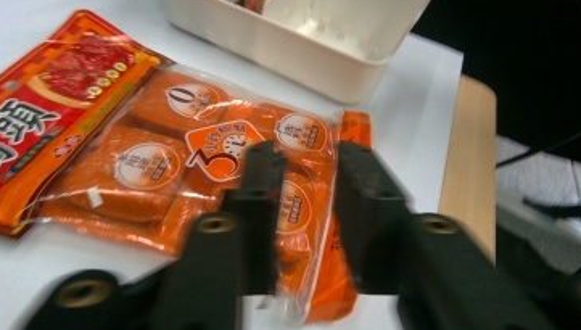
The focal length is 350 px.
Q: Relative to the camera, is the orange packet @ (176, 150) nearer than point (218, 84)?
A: yes
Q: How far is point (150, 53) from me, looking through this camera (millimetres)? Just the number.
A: 281
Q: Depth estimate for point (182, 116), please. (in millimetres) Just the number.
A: 227
